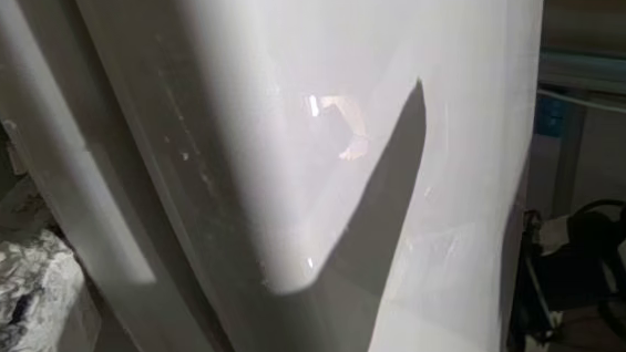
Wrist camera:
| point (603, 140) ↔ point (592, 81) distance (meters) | 0.10 |
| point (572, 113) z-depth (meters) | 1.19 |
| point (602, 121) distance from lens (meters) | 1.18 |
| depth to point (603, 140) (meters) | 1.18 |
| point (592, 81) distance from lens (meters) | 1.18 |
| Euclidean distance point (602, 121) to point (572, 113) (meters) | 0.05 |
